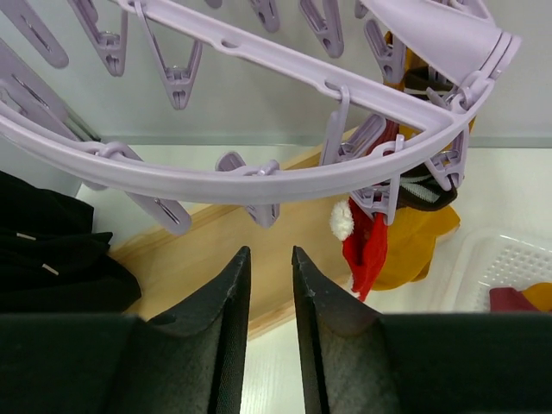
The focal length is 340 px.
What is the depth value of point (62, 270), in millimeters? about 399mm
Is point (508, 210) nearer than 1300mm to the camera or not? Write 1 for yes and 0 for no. 1
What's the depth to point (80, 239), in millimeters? about 473mm
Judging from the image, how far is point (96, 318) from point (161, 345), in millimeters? about 12mm
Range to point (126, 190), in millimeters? about 127mm
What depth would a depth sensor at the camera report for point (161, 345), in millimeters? about 44mm
